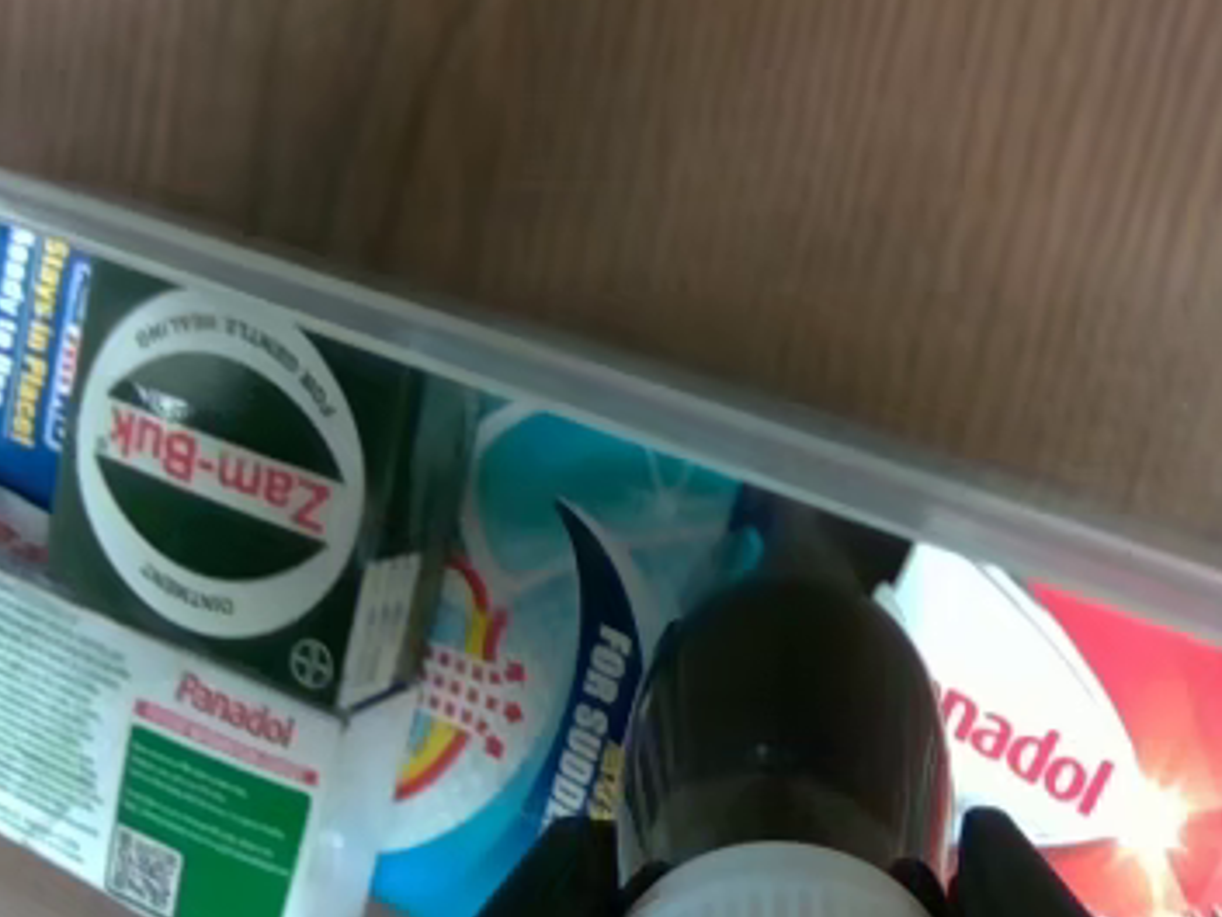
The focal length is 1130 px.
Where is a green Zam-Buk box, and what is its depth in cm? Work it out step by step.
Pixel: (262, 484)
Endpoints: (67, 445), (450, 544)
Size in pixels = sqrt((450 - 67)^2 + (544 - 445)^2) = 396 px
Actual size ≈ 6.6 cm
Distance = focal length * actual size / size in pixels = 1130 * 6.6 / 396 = 18.8 cm
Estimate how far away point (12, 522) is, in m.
0.209
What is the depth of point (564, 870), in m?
0.080
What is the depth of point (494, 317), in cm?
22.6
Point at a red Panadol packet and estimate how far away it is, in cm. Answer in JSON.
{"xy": [1185, 779], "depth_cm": 16.0}
